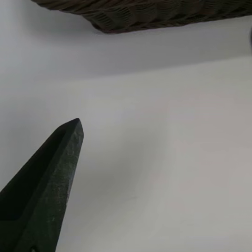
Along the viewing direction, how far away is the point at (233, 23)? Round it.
About 31 cm
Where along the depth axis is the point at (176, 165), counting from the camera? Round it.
About 28 cm
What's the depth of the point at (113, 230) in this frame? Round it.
About 28 cm
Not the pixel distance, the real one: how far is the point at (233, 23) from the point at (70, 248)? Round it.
About 28 cm
